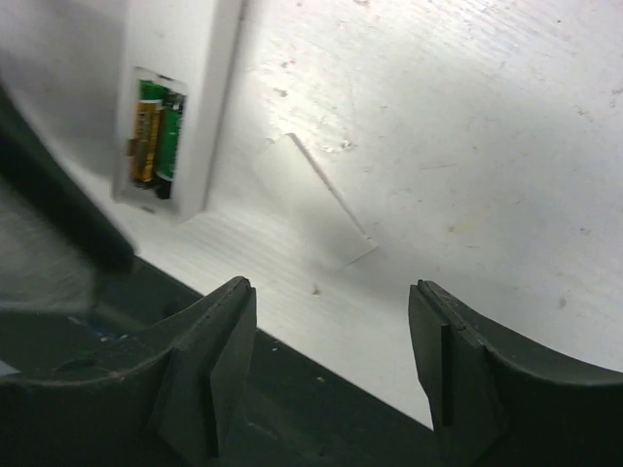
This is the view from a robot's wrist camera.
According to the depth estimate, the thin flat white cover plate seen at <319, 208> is 18.7 cm from the camera.
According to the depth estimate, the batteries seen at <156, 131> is 17.6 cm from the camera.
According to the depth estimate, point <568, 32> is 13.6 cm from the camera.
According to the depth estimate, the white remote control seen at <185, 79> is 16.2 cm from the camera.
